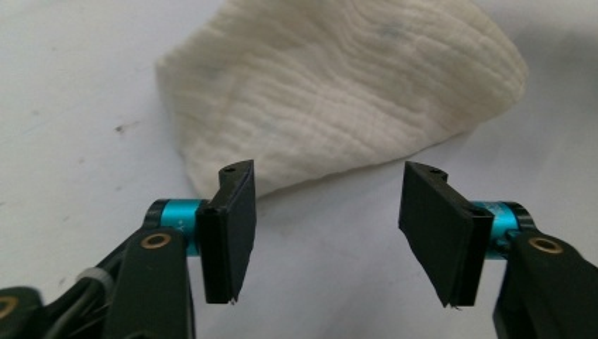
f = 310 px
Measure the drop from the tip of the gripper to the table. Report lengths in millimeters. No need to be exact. 41 millimeters
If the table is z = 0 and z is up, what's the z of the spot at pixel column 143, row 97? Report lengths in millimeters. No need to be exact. 0 millimeters
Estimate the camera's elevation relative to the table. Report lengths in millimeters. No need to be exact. 137 millimeters
